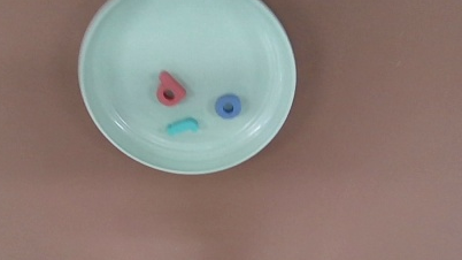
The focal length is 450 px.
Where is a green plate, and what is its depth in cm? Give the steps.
Position in the image: (198, 28)
Opposite edges: (79, 73), (294, 73)
Size in the image = 294 − 79 = 215 px
Real size ≈ 19.6 cm
Depth = focal length × real size / size in the image = 450 × 19.6 / 215 = 41.0 cm
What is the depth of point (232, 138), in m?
0.456
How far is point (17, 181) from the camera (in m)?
0.520
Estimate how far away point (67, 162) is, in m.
0.501
